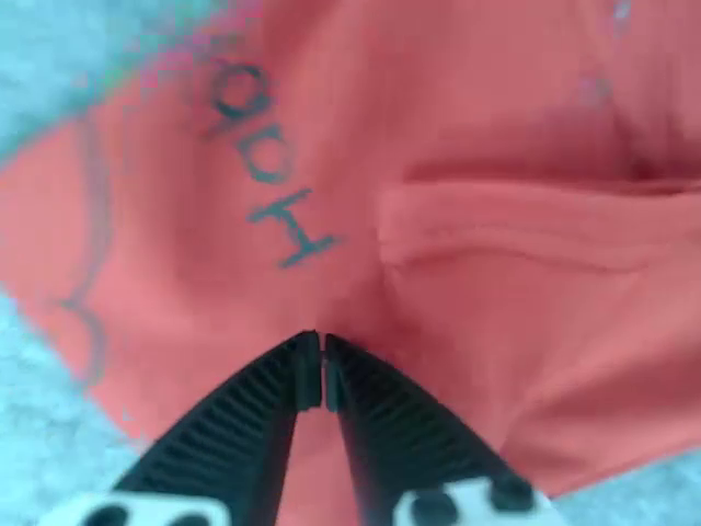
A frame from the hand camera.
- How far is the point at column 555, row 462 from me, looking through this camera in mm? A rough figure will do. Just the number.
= 139
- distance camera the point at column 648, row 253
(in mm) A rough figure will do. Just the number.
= 122
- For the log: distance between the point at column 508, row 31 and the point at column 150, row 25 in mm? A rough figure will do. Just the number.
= 86
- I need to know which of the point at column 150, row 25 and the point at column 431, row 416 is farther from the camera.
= point at column 150, row 25
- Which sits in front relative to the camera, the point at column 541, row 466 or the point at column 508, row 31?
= point at column 508, row 31
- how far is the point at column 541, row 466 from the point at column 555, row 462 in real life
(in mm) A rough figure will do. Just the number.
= 4
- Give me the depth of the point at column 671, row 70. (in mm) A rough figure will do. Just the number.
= 120
